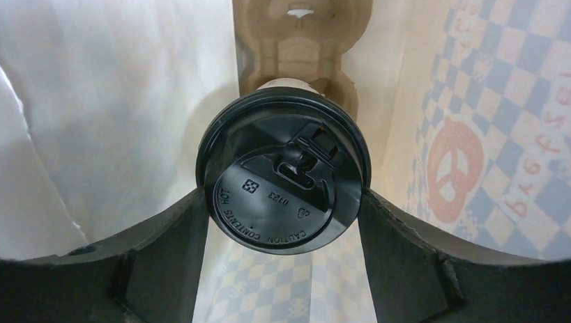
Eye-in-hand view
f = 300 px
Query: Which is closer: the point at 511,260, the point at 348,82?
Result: The point at 511,260.
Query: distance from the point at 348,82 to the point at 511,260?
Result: Roughly 20.7 cm.
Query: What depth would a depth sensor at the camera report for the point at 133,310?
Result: Roughly 7.3 cm.
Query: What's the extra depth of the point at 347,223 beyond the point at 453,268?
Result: Roughly 8.4 cm.
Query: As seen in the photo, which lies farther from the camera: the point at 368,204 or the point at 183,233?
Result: The point at 368,204.
